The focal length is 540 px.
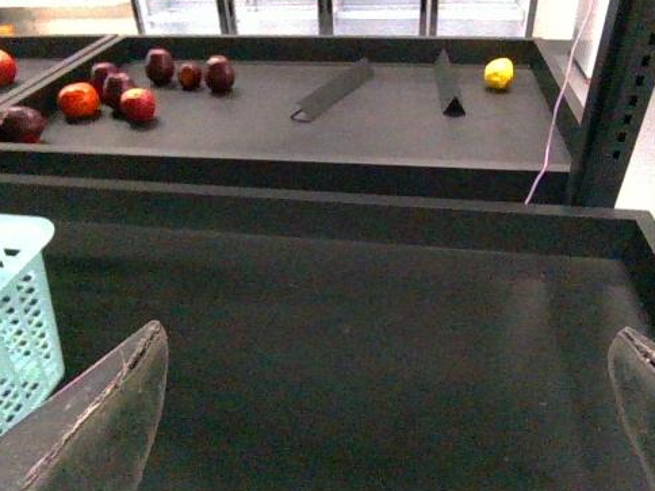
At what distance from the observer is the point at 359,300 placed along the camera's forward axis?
0.712m

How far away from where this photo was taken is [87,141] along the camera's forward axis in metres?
1.129

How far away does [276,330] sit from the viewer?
67.3cm

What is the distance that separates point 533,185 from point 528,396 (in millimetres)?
365

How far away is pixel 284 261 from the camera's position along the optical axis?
78.7 centimetres

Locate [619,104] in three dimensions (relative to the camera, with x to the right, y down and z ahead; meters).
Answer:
(0.369, -0.178, 0.659)

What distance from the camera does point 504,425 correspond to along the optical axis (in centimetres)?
55.5

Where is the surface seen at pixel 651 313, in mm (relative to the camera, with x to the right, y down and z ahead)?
(401, 84, 653)

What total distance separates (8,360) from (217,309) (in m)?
0.251

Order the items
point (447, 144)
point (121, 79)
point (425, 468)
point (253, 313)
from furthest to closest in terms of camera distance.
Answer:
1. point (121, 79)
2. point (447, 144)
3. point (253, 313)
4. point (425, 468)

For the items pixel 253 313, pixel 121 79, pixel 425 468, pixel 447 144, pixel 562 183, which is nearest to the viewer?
pixel 425 468

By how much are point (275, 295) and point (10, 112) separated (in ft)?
2.484

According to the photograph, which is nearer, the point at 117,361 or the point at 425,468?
the point at 117,361

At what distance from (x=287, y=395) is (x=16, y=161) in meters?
0.708

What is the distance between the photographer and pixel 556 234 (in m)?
0.756

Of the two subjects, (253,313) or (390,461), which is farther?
(253,313)

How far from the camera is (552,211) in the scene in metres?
0.752

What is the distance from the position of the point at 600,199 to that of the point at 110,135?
0.949 metres

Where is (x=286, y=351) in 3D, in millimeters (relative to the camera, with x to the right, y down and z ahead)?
(-48, 124, 646)

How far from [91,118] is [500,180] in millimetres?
923

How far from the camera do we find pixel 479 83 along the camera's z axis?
4.373ft

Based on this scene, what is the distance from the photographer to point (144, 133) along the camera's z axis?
1.150 m

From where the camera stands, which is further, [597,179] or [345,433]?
[597,179]
